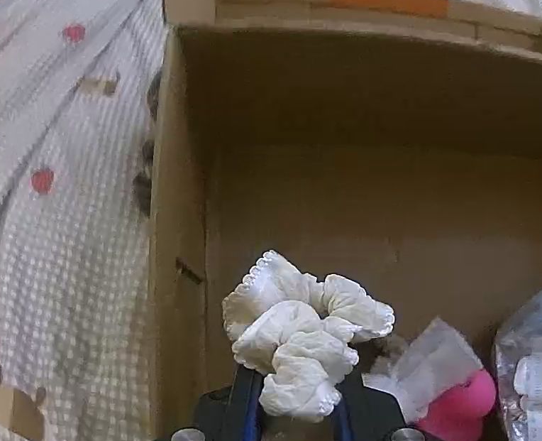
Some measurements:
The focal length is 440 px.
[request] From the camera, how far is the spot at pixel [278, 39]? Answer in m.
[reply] The camera is 0.156 m from the spot at pixel [278, 39].
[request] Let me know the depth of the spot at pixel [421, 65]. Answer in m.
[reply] It's about 0.169 m away.
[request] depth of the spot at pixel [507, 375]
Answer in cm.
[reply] Somewhere near 18.1 cm.
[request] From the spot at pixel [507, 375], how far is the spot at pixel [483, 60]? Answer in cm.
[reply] Looks like 14.8 cm.
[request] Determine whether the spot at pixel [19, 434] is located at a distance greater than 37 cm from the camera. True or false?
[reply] false
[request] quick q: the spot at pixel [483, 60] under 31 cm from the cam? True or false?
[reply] true
